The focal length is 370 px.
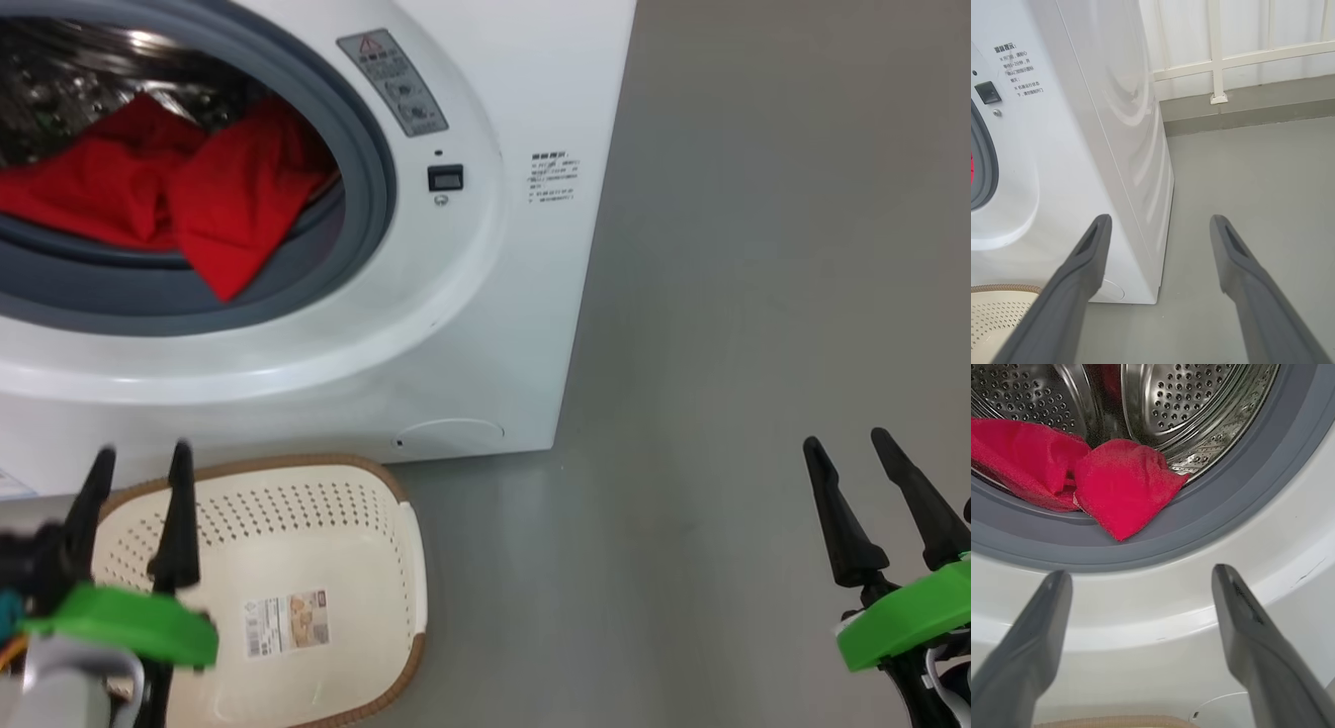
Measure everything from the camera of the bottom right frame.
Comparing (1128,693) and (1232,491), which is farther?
(1128,693)

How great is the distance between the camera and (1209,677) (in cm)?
38.3

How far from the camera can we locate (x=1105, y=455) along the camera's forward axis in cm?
31.6

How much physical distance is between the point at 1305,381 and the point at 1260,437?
0.160 ft

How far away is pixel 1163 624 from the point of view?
0.327 m

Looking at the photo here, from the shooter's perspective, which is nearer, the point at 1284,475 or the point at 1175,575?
the point at 1284,475

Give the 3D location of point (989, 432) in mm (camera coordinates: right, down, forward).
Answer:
(-128, -88, 276)

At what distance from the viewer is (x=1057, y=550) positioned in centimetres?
26.6

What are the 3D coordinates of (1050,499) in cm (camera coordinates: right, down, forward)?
(-8.3, -3.7, 29.0)

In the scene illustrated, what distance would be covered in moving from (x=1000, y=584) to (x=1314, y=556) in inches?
9.45

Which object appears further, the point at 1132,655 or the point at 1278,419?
the point at 1132,655

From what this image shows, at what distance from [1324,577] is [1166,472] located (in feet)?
0.514

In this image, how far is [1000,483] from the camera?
0.280m

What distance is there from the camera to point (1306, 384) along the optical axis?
0.678 ft

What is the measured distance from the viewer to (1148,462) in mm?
326

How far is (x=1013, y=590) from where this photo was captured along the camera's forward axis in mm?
282

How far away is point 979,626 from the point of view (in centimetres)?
29.2

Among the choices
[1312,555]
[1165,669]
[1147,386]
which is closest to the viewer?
[1312,555]

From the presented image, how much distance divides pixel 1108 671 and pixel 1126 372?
13.50 inches

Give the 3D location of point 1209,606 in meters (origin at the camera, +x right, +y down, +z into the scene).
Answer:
(0.048, 0.053, 0.322)

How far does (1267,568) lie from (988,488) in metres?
0.227

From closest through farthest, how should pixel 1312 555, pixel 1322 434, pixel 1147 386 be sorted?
1. pixel 1322 434
2. pixel 1312 555
3. pixel 1147 386

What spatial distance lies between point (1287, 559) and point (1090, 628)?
0.574 feet
